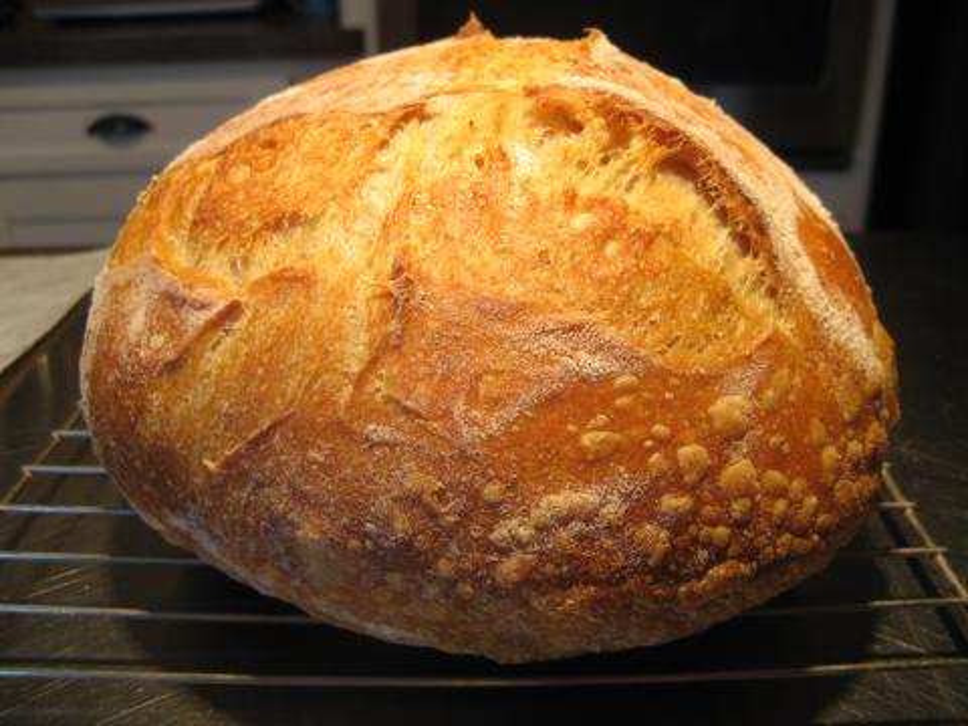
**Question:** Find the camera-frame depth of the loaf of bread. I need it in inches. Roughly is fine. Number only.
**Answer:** 16

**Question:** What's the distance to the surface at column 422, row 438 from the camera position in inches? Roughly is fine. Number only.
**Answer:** 15

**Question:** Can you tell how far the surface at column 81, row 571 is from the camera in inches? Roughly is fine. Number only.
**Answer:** 18

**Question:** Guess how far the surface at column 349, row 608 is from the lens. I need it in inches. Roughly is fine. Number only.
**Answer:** 16

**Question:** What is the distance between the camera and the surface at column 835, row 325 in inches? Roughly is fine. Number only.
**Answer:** 17

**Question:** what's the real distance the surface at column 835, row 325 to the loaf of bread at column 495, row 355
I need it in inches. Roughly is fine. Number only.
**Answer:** 4

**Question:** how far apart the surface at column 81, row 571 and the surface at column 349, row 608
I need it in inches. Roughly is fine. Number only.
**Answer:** 4

